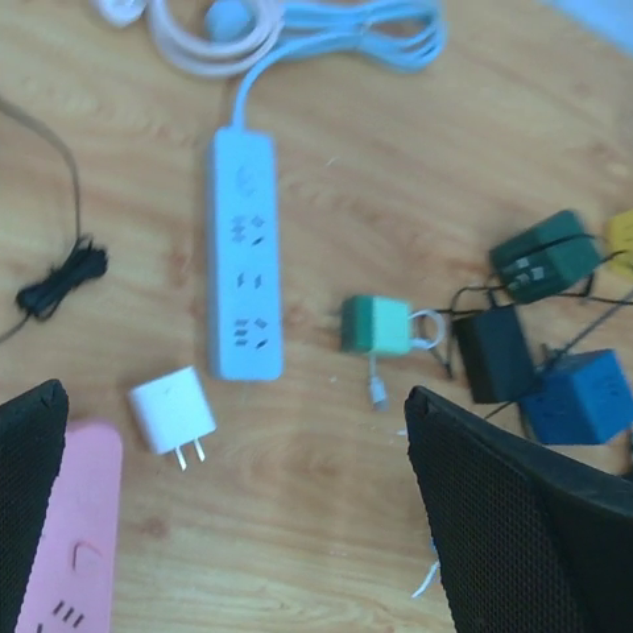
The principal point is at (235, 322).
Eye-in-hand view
### Where does the white plug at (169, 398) lie, in inches, relative to the point between the gripper's closed fingertips? Use camera axes x right, y down, z forward.
-1.5, 1.1, 7.5

### What would the camera-frame (x right, y down, z forward) coordinates of the pink power strip be, in inches, if you shifted the origin to the gripper's fingertips?
-3.4, 4.8, 5.6

